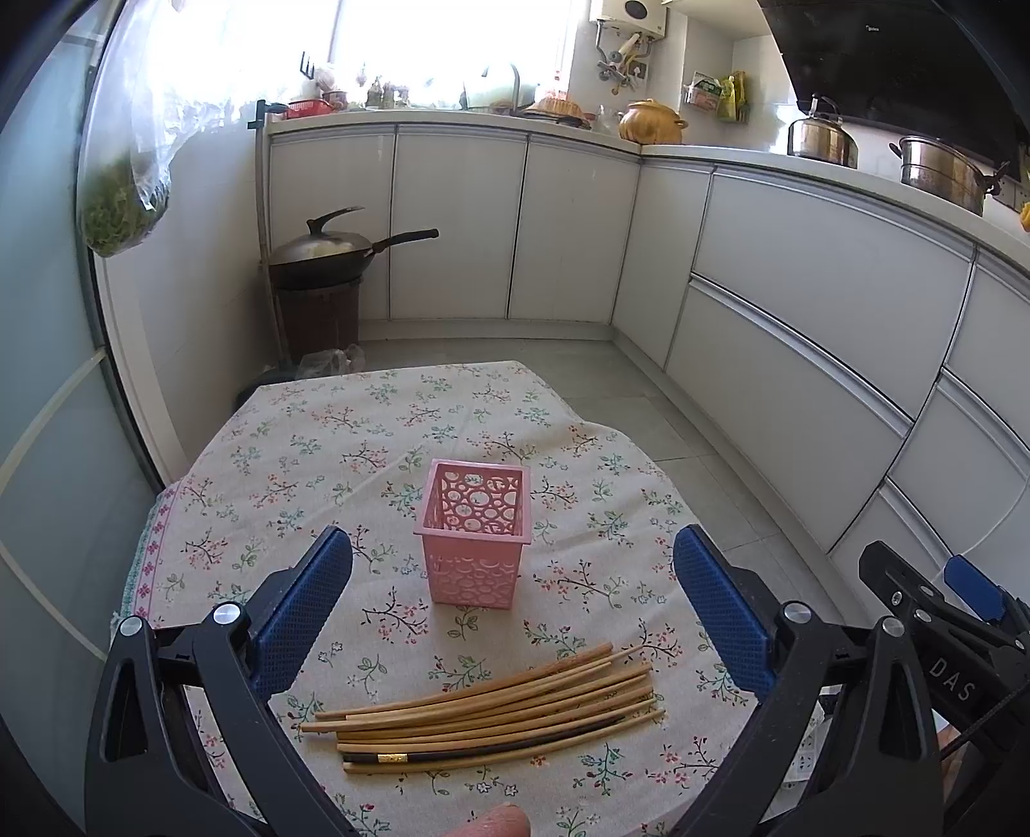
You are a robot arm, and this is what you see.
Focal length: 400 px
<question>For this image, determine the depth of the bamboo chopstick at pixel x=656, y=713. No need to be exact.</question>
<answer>23cm</answer>
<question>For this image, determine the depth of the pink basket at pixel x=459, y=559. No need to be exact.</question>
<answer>27cm</answer>
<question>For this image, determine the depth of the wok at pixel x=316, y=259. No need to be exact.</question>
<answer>80cm</answer>
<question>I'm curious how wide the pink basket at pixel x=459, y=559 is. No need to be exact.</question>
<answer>8cm</answer>
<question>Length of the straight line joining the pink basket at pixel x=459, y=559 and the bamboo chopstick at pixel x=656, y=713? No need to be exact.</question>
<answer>20cm</answer>
